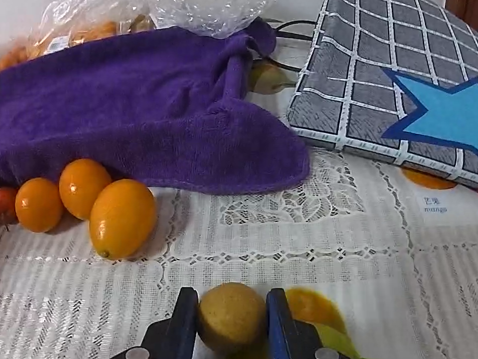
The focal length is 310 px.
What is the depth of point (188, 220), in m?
0.16
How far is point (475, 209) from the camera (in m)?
0.15
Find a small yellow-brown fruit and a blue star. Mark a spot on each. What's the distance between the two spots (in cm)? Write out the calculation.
Small yellow-brown fruit: pixel (231, 322), depth ≈ 10.5 cm
Blue star: pixel (435, 93), depth ≈ 19.8 cm
Offset in the image plane ≈ 21.9 cm
Depth offset = 19.8 - 10.5 = 9.3 cm
Straight-line distance = sqrt(offset in the image plane^2 + depth offset^2) = sqrt(21.9^2 + 9.3^2) = 23.8 cm
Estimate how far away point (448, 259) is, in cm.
13.2
